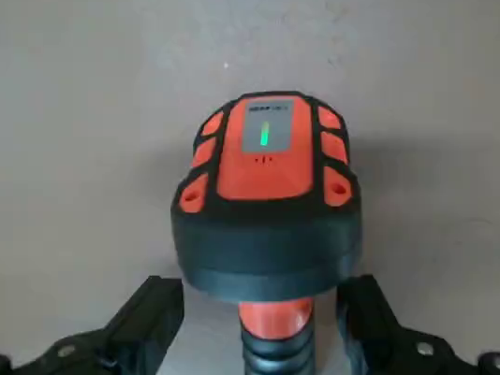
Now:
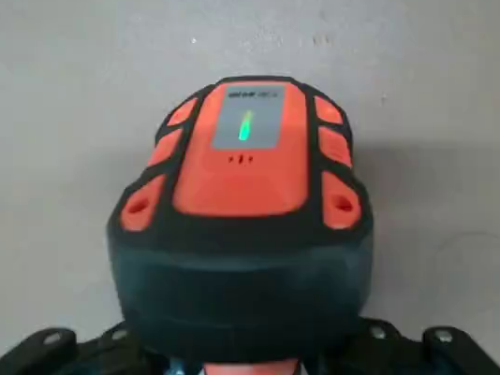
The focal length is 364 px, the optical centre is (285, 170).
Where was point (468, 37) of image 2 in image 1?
[456, 54]
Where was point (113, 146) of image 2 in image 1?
[160, 155]
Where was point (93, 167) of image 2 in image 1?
[143, 174]
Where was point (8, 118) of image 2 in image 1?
[71, 134]
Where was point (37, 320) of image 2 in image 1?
[99, 304]
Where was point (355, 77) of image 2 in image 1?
[362, 90]
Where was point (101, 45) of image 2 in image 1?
[148, 71]
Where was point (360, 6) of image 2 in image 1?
[365, 31]
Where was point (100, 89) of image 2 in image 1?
[148, 107]
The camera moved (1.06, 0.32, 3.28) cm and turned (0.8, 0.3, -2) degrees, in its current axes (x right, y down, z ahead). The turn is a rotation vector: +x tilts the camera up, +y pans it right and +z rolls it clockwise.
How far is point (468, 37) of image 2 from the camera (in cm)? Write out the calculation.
Match in image 1: (456, 54)
Lens distortion: small
Without the rotation = (456, 54) rotated by (-0.8, -0.3, 2) degrees = (457, 66)
Parallax in y = 66 − 37 = 29 px
Pixels from centre = 66 − 170 = -104 px
Depth = (focal length × move down − pixels from centre × move ahead) / parallax = (364 × 0.32 − (-104) × 3.28) / 29 = (116.48 − (-341.12)) / 29 = 457.6 / 29 = 15.8 cm
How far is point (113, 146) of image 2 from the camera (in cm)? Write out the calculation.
Match in image 1: (160, 155)
Lens distortion: small
Without the rotation = (160, 155) rotated by (-0.8, -0.3, 2) degrees = (158, 156)
Parallax in x = 158 − 113 = 45 px
Pixels from centre = 158 − 285 = -127 px
Depth = (focal length × move right − pixels from centre × move ahead) / parallax = (364 × 1.06 − (-127) × 3.28) / 45 = (385.84 − (-416.56)) / 45 = 802.4 / 45 = 17.8 cm
